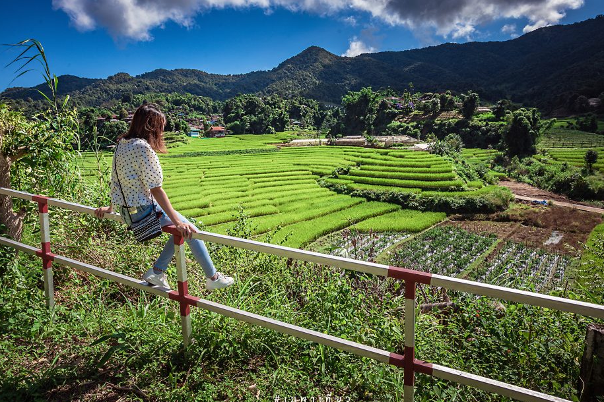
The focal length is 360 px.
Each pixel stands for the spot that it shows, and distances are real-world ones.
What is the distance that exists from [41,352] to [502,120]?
127 ft

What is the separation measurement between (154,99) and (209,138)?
10.3 metres

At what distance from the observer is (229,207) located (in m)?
17.6

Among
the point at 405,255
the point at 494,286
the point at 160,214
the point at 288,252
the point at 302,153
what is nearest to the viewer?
the point at 494,286

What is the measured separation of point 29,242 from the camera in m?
3.17

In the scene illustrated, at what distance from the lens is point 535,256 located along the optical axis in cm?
1375

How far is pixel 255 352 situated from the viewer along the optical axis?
1.95 metres

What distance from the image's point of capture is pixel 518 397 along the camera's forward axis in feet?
3.75

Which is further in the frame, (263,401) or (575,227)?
(575,227)

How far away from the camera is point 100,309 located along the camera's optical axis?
233cm

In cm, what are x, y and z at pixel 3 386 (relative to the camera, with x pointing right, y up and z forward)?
(-134, -83, 167)

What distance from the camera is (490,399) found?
5.41ft

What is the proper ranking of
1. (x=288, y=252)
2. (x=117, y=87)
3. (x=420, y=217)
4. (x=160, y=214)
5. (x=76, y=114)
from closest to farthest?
(x=288, y=252) → (x=160, y=214) → (x=76, y=114) → (x=420, y=217) → (x=117, y=87)

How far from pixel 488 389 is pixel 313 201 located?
18.8 meters

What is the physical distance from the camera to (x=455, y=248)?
1464 centimetres

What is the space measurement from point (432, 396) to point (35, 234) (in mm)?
3531

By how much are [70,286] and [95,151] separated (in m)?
1.65

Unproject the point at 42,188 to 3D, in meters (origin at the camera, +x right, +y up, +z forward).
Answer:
(-2.57, 0.13, 3.63)

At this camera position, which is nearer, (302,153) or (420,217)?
(420,217)

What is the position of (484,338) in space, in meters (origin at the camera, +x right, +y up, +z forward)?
(1.05, -0.79, 2.08)

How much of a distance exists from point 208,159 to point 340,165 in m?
12.0

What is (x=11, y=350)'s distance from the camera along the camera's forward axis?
1.99 meters

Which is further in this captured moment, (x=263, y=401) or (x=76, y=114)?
(x=76, y=114)
